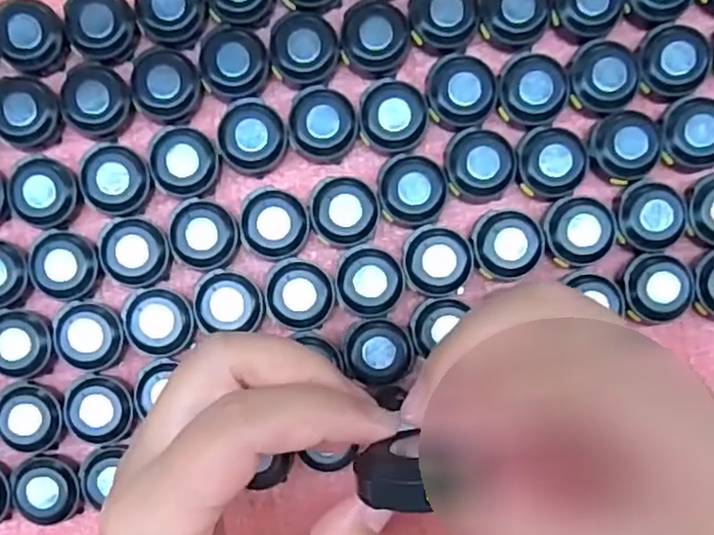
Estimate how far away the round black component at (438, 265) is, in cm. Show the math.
Edges: (403, 261), (472, 261)
Real size ≈ 2.9 cm
Size in pixels = 472 − 403 = 69 px
Focal length ≈ 690 px
Depth = focal length × real size ÷ size in pixels = 690 × 2.9 ÷ 69 = 29.0 cm
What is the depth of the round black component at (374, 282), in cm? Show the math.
Edges: (370, 247), (370, 316)
Real size ≈ 2.9 cm
Size in pixels = 316 − 247 = 69 px
Depth = focal length × real size ÷ size in pixels = 690 × 2.9 ÷ 69 = 29.0 cm
